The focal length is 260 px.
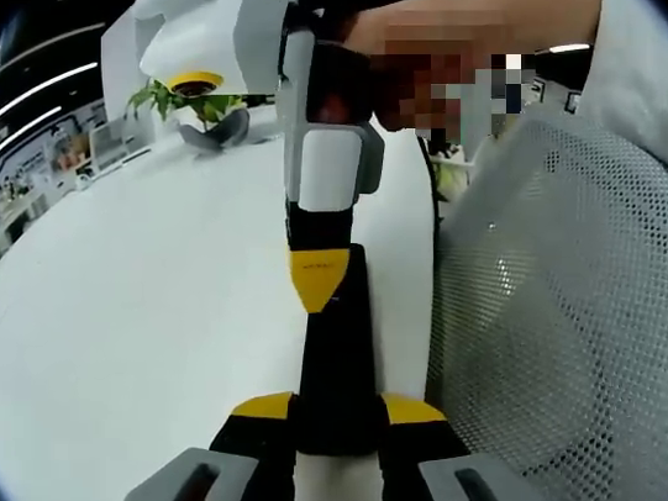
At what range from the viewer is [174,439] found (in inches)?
3.70

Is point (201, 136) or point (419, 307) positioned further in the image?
point (201, 136)

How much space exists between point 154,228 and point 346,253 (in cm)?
27.8

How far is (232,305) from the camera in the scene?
0.575 feet

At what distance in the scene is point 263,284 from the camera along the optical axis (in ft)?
0.63

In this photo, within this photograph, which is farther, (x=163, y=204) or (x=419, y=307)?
(x=163, y=204)

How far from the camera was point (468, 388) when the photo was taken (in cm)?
11.4

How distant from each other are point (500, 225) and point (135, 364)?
0.892 feet

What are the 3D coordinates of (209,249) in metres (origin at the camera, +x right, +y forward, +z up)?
(-0.119, 0.230, 0.002)

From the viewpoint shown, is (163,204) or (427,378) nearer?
(427,378)

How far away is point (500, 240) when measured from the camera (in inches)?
5.82

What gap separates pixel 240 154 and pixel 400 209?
363 mm

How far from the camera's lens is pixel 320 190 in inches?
3.56

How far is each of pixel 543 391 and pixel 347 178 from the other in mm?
121

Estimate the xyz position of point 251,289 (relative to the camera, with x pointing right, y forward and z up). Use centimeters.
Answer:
(-6.2, 18.8, -2.9)

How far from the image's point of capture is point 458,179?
40.42 inches

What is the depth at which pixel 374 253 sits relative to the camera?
218 mm
